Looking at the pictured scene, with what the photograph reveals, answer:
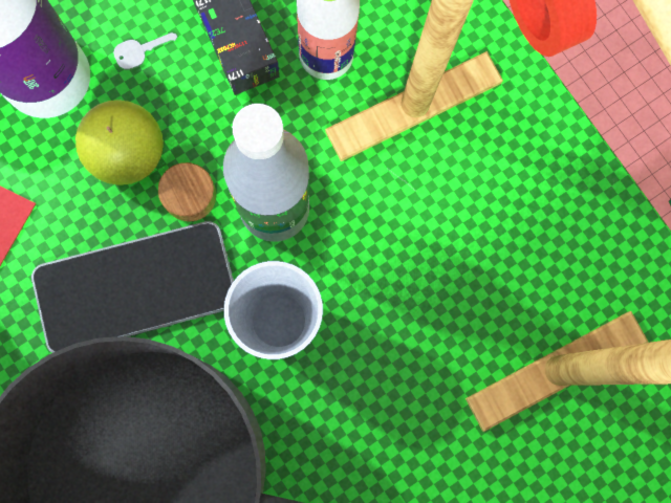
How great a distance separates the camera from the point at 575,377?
2.121 ft

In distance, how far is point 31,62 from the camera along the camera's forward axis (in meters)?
0.653

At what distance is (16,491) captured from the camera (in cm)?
68.2

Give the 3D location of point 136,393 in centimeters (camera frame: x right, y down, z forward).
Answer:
(-16.3, 11.6, 72.1)

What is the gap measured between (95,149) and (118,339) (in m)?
0.166

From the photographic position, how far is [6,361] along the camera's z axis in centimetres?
72.6

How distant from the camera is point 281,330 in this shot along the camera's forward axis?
731 millimetres

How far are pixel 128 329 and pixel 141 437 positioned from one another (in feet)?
0.290

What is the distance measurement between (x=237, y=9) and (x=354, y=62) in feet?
0.367

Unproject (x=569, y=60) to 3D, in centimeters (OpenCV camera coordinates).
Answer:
(41.4, -33.8, 153.0)

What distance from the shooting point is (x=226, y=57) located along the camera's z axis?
0.732 metres

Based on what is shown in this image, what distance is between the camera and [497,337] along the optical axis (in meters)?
0.739

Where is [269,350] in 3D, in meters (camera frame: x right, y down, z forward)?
(-0.050, 0.076, 0.672)

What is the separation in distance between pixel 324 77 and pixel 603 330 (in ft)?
1.062

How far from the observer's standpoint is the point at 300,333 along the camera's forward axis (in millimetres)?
731

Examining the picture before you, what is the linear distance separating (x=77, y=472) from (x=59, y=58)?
1.080 ft

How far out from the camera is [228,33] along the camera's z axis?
73.5 centimetres
